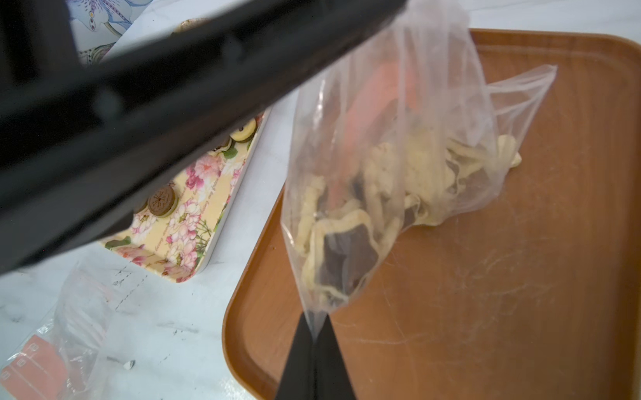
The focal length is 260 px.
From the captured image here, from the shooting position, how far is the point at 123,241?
0.269m

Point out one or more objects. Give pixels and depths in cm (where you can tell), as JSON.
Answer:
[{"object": "ziploc bag", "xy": [394, 140]}, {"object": "star cookies", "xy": [353, 249]}, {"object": "floral tray", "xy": [187, 241], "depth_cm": 24.7}]

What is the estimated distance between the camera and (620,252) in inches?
6.12

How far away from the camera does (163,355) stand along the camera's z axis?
0.723ft

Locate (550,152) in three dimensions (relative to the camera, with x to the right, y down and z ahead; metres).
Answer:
(0.158, -0.031, 0.182)

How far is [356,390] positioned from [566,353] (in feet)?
0.387

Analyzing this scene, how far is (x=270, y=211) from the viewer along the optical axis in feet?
0.769

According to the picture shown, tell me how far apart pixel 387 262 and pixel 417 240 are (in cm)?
2.5

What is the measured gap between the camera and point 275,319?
20.1 cm

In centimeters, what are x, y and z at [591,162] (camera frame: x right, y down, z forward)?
(17.6, -2.3, 17.3)

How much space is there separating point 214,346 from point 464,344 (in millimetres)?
177

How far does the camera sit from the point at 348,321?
0.609 feet

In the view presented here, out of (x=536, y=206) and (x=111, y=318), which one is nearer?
(x=536, y=206)

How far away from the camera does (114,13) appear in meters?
0.456

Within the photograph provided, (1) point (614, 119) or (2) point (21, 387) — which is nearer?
(1) point (614, 119)

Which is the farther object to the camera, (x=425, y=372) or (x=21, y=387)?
(x=21, y=387)

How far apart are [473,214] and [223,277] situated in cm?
20.1

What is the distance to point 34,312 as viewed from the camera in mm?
279
